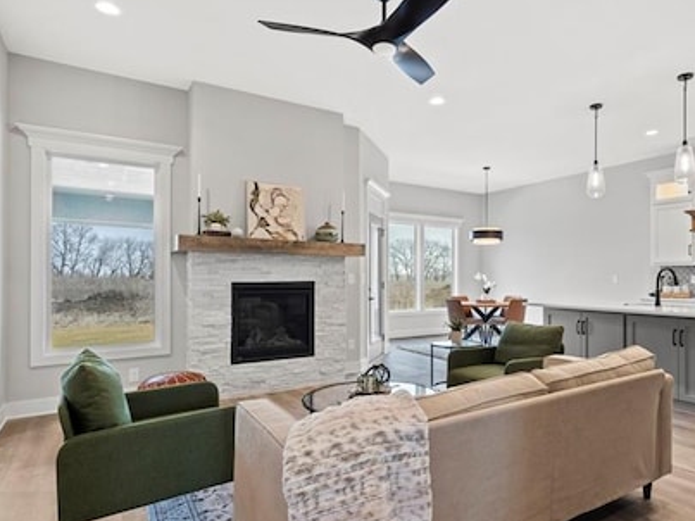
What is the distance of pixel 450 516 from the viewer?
5.21 feet

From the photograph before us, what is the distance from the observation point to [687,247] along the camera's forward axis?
5663 millimetres

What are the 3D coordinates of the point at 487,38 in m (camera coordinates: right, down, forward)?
(1.05, -1.64, 3.45)

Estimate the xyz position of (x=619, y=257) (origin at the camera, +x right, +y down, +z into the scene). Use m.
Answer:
(4.23, -0.04, 6.83)

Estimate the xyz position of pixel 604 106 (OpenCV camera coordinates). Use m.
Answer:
(2.69, -1.61, 4.65)

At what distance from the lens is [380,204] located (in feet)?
23.1

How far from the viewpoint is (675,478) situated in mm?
2501

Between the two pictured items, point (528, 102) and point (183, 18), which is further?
point (528, 102)

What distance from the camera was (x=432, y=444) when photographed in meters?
1.53

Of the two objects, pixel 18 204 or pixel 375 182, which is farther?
pixel 375 182

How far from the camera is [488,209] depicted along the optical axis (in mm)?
9746

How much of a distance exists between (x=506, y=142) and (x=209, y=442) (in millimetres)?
5363

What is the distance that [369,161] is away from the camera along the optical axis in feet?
20.8

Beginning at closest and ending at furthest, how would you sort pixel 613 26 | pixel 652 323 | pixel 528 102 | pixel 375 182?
pixel 613 26 < pixel 652 323 < pixel 528 102 < pixel 375 182

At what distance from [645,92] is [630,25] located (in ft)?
4.77

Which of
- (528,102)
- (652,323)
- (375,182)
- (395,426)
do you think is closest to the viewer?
(395,426)

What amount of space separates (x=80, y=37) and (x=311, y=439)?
390 centimetres

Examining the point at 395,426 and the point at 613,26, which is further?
the point at 613,26

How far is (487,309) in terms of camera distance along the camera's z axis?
7645 millimetres

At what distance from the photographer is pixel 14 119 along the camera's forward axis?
176 inches

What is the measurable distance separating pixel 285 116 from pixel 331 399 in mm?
3291

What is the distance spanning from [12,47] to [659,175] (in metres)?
7.16

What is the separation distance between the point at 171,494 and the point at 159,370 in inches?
114
